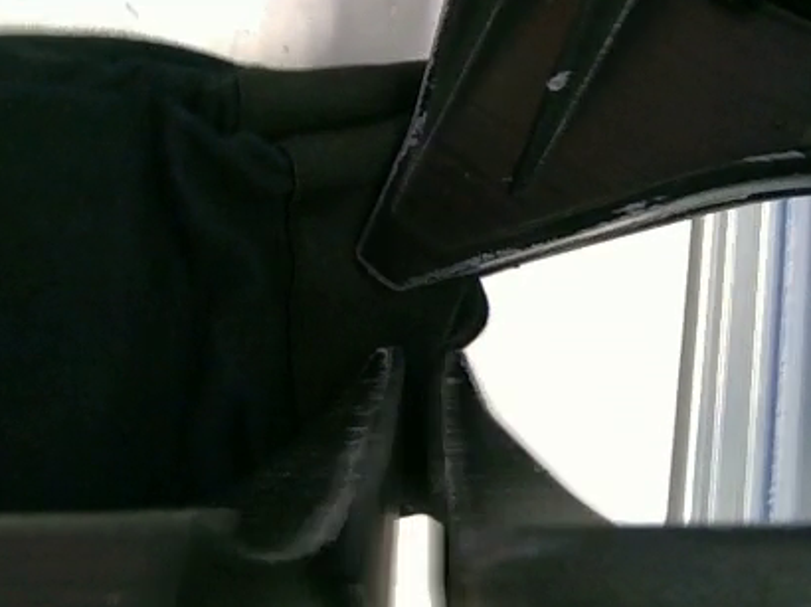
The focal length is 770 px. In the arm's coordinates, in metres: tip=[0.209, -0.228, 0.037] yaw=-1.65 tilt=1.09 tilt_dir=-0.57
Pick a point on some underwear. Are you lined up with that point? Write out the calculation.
Underwear: at (22, 265)
Going straight down, the gripper lands at: (336, 350)
Error right in the picture ≈ -0.067 m
Error up in the picture ≈ 0.018 m
Picture right, in the arm's axes = (cos(yaw), sin(yaw)) = (cos(-1.65), sin(-1.65)) = (-0.079, -0.997)
Picture up, in the arm's axes = (-sin(yaw), cos(yaw)) = (0.997, -0.079)
Move = error right * picture right + error up * picture up = -0.067 * (-0.079, -0.997) + 0.018 * (0.997, -0.079) = (0.023, 0.065) m
Target = tip + move = (0.209, -0.228) + (0.023, 0.065) = (0.232, -0.163) m
Distance to move = sqrt(0.023^2 + 0.065^2) = 0.069 m
Lined up (within 0.02 m)? 0.069 >= 0.02, so no
